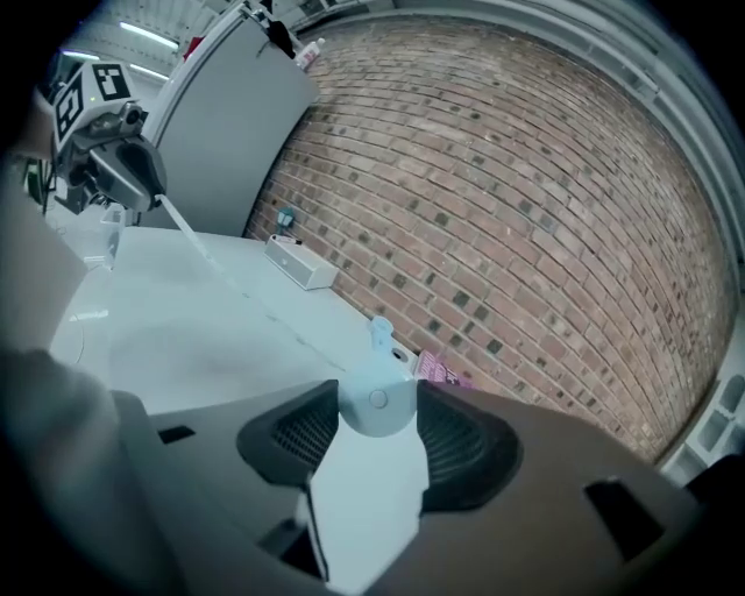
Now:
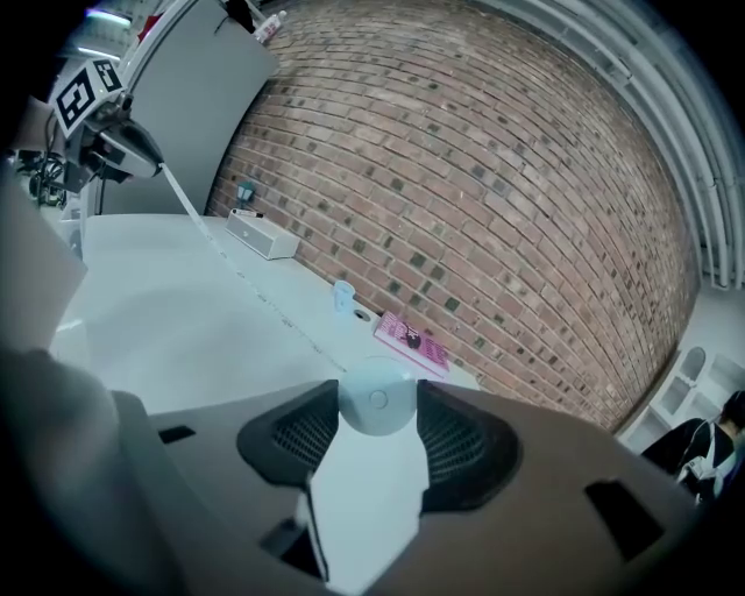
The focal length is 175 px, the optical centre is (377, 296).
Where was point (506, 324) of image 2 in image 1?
[548, 367]
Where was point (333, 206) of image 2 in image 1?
[374, 239]
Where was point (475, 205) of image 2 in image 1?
[522, 242]
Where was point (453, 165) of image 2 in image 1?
[499, 200]
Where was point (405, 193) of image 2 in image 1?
[450, 228]
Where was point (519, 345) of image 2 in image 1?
[559, 388]
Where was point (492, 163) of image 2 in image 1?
[538, 197]
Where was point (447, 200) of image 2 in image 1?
[493, 237]
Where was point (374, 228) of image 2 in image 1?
[416, 264]
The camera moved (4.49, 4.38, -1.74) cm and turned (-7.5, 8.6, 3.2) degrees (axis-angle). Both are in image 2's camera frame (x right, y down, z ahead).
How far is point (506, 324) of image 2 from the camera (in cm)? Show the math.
In image 1: (548, 367)
Lens distortion: too large to triangulate
Depth by eye ≈ 53.8 cm
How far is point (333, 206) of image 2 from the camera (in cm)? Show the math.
In image 1: (374, 239)
Lens distortion: small
With the camera's turn undone = (374, 239) rotated by (7.5, -8.6, -3.2) degrees = (342, 212)
Parallax in x = 342 − 333 = 9 px, too small to triangulate
Depth by eye ≈ 55.6 cm
